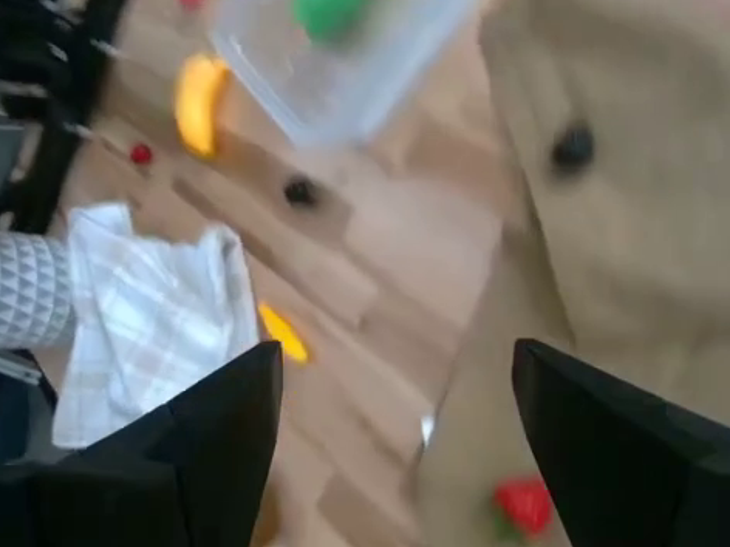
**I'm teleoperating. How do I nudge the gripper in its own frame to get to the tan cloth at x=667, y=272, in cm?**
15.9 cm right, 3.9 cm down and 15.9 cm forward.

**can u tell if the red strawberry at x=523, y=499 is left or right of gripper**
Right.

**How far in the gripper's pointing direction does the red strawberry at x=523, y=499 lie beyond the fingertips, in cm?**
13.5 cm.

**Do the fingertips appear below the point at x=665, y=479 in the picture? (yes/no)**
No.

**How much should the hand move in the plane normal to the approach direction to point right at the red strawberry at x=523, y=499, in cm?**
8.9 cm right and 17.5 cm down.

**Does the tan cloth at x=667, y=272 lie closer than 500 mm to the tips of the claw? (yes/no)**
Yes.

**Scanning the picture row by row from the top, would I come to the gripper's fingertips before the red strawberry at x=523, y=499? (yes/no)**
Yes.

